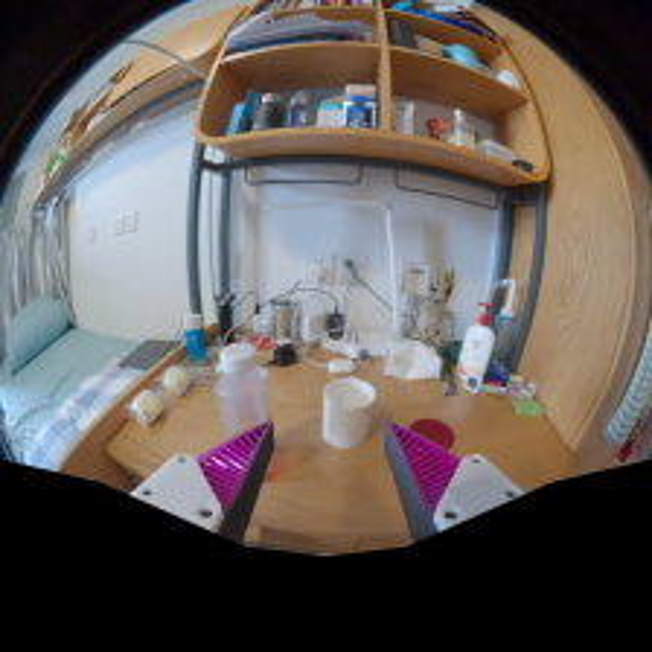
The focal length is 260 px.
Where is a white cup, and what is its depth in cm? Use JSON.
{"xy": [347, 411], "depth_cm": 32.9}
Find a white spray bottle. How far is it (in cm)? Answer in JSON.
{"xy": [475, 353], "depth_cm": 50.7}
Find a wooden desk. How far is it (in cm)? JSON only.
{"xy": [321, 496], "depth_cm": 27.8}
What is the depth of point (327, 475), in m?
0.311
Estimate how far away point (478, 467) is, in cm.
8.2
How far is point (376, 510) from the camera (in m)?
0.255
